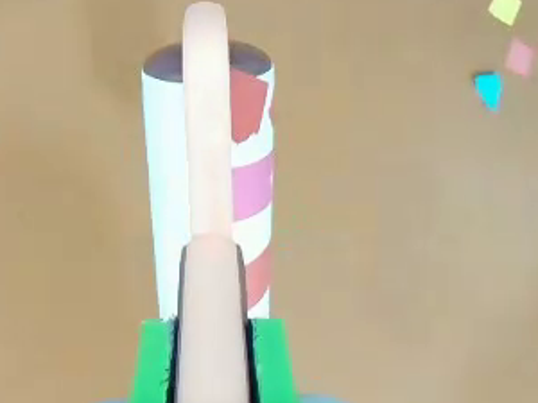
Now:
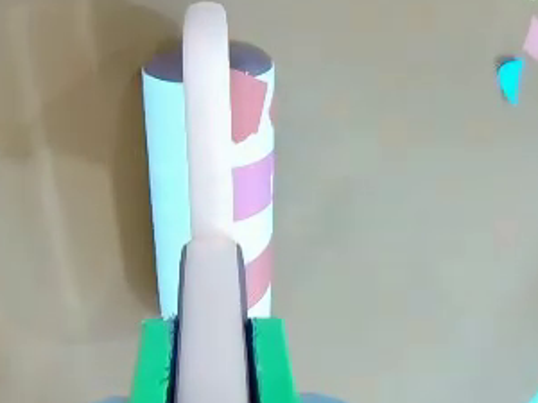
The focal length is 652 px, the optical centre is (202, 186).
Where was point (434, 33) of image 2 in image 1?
[397, 52]
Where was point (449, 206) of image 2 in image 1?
[434, 192]
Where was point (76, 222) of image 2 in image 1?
[116, 159]
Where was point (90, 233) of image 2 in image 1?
[126, 167]
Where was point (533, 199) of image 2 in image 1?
out of view
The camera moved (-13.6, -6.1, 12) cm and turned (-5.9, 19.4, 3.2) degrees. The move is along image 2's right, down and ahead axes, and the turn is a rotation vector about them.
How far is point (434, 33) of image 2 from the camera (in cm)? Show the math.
In image 1: (397, 52)
Lens distortion: too large to triangulate
Depth ≈ 30.4 cm
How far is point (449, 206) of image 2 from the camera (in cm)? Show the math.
In image 1: (434, 192)
Lens distortion: too large to triangulate
Depth ≈ 35.8 cm
